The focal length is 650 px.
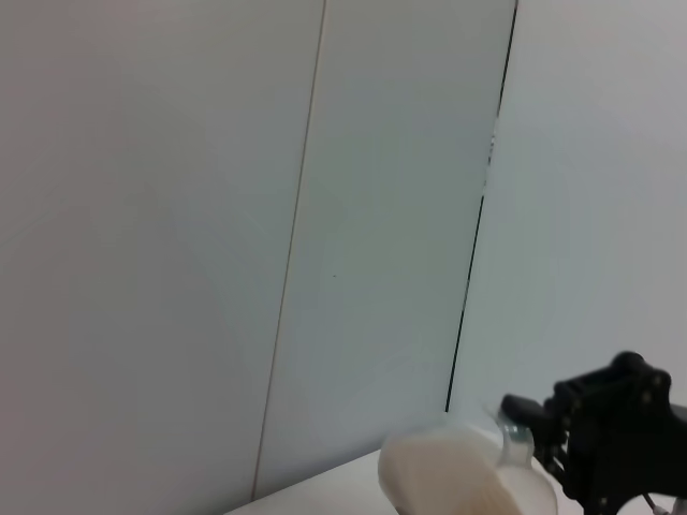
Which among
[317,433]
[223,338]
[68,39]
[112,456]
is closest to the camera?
[68,39]

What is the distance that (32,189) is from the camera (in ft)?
1.311

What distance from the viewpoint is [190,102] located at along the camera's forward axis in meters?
0.482

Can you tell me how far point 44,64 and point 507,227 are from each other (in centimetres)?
66.3

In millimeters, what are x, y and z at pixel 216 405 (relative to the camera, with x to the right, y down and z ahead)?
(-102, 124, 561)

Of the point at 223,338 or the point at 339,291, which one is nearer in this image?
the point at 223,338

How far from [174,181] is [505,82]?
1.923 ft

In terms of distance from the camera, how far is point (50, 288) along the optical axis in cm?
42.0

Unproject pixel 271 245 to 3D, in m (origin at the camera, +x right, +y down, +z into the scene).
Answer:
(-0.058, -0.013, 0.581)

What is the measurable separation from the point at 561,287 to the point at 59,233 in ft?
2.152

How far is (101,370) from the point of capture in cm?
46.2

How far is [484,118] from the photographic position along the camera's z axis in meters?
0.882

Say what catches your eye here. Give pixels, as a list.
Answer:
- cup (462, 484)

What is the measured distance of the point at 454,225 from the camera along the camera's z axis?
2.847 ft

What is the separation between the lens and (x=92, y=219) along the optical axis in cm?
43.5

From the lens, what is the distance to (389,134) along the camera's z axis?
70.2 cm

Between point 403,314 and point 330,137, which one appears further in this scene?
point 403,314

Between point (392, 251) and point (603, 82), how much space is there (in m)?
0.362
